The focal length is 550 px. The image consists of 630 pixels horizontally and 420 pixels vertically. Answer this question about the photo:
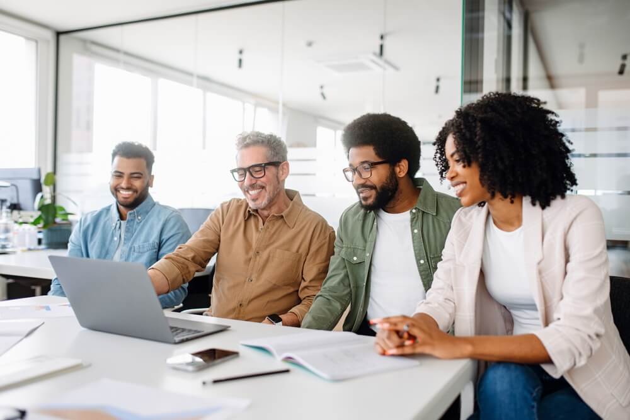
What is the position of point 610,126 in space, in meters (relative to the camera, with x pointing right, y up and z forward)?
(1.67, 0.47, 3.10)

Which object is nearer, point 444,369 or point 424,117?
point 444,369

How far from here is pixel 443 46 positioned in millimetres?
4320

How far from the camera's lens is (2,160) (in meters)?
5.46

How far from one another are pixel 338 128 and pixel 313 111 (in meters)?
0.30

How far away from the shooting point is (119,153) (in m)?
2.71

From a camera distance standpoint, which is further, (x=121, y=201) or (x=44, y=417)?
(x=121, y=201)

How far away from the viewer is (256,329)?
4.75ft

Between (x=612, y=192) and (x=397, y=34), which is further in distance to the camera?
(x=397, y=34)

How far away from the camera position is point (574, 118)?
3.19 meters

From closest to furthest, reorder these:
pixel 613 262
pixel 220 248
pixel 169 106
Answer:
1. pixel 220 248
2. pixel 613 262
3. pixel 169 106

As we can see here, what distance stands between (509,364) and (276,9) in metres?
4.25

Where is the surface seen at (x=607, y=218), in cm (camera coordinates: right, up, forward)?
(164, -5, 307)

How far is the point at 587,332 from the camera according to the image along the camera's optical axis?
1226mm

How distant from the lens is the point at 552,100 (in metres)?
3.29

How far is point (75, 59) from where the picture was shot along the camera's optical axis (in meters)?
5.90

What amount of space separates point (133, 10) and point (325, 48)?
6.28 ft

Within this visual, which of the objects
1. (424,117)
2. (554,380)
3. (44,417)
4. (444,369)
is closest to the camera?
(44,417)

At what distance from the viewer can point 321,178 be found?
466 cm

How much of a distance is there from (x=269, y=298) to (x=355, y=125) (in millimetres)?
762

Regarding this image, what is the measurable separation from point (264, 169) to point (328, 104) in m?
2.57

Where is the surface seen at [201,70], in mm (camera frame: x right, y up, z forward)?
(-1108, 1364, 5367)

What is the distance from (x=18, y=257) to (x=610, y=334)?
286cm
